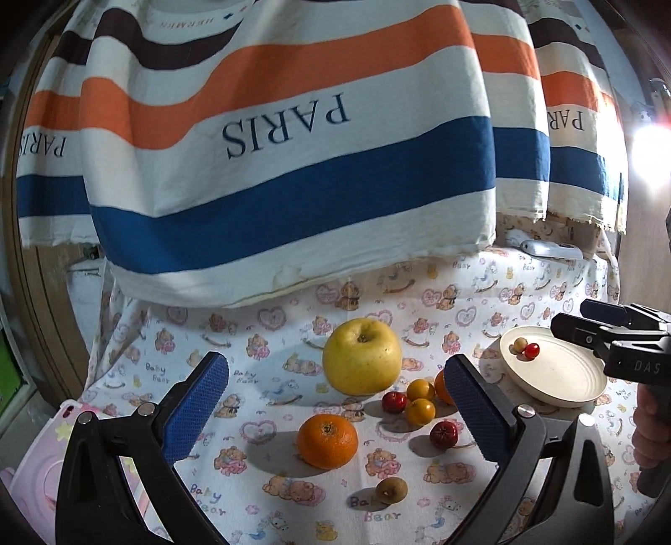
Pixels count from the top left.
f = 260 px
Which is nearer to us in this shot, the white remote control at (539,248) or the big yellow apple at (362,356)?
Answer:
big yellow apple
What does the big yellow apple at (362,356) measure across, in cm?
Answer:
8.1
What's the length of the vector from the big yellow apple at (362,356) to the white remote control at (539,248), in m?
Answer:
0.320
